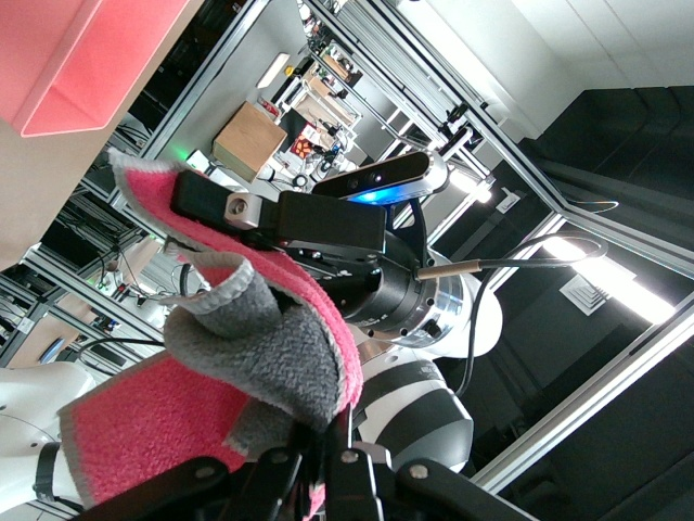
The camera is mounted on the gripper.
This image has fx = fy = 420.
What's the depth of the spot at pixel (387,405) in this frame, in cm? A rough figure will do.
32 centimetres
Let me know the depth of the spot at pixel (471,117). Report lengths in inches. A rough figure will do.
44 inches
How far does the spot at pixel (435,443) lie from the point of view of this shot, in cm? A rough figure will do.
31 centimetres
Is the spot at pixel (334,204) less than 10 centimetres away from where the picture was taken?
No
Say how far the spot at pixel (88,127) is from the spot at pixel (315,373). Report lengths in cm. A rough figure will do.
74 centimetres
